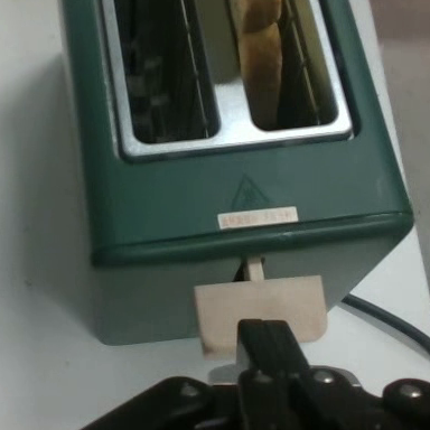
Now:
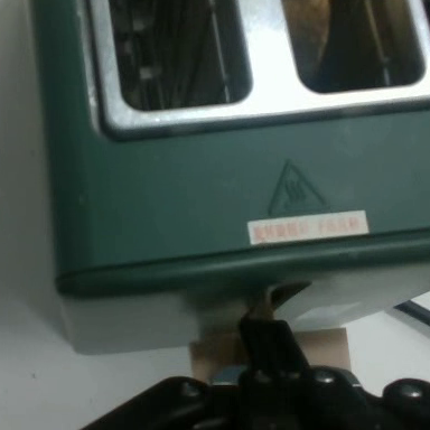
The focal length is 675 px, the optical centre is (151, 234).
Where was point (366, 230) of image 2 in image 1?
[296, 219]
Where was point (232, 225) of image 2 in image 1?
[207, 216]
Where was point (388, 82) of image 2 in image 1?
[316, 123]
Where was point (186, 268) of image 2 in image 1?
[176, 245]
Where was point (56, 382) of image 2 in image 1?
[85, 368]
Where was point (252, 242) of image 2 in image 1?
[221, 227]
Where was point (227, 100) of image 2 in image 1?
[206, 137]
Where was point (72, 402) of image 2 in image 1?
[98, 384]
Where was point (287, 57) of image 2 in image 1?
[245, 107]
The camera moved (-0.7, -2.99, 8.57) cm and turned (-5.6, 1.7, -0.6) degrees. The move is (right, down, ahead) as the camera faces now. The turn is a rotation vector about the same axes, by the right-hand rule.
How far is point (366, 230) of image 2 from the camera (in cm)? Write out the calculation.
Match in image 1: (296, 219)
Lens distortion: small
Without the rotation = (296, 219) rotated by (5.6, -1.7, 0.6) degrees = (277, 154)
Parallax in x = 277 - 366 = -89 px
Pixels from centre = 277 - 151 = 126 px
Depth = (focal length * move right - pixels from centre * move ahead) / parallax = (675 * (-0.7) - 126 * 8.57) / (-89) = (-472.5 - 1079.82) / (-89) = -1552.32 / (-89) = 17.4 cm
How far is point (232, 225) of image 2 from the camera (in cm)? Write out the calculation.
Match in image 1: (207, 216)
Lens distortion: small
Without the rotation = (207, 216) rotated by (5.6, -1.7, 0.6) degrees = (188, 150)
Parallax in y = 150 - 225 = -75 px
Pixels from centre = 150 - 234 = -84 px
Depth = (focal length * move down - pixels from centre * move ahead) / parallax = (675 * (-2.99) - (-84) * 8.57) / (-75) = (-2018.25 - (-719.88)) / (-75) = -1298.37 / (-75) = 17.3 cm
